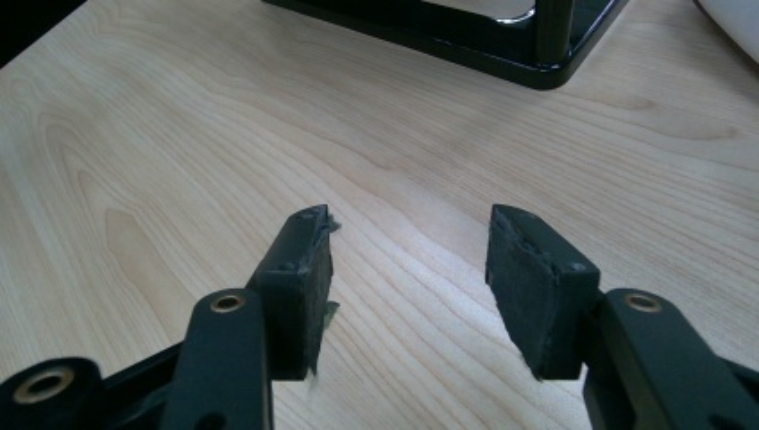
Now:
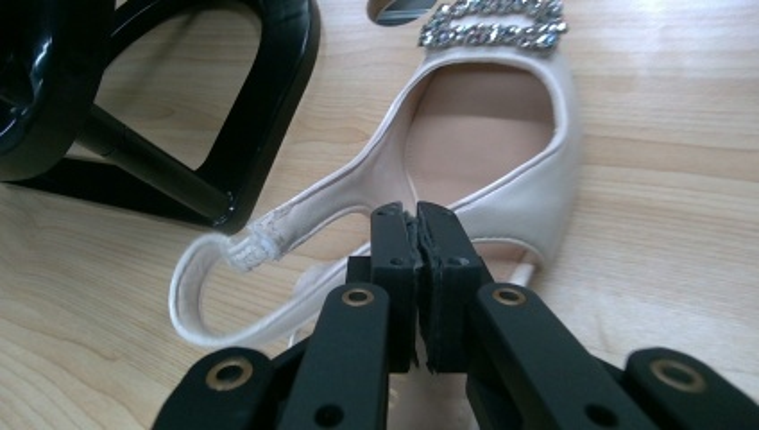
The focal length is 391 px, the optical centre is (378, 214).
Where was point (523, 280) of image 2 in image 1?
out of view
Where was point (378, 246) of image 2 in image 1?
on the gripper
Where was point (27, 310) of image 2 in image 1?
[285, 107]
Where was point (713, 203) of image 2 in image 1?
out of view
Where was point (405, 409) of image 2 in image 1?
out of view
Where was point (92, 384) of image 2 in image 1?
[360, 184]
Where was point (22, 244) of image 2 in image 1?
[279, 51]
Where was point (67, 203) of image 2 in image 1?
[331, 26]
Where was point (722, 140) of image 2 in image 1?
out of view
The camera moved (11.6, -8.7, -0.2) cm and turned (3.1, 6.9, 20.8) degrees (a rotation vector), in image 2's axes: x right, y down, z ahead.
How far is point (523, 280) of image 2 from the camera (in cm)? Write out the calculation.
In image 1: out of view, so can't triangulate
Depth ≈ 14.3 cm
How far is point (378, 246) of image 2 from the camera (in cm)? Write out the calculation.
In image 1: it moves with the camera, so can't triangulate
Depth ≈ 8.8 cm
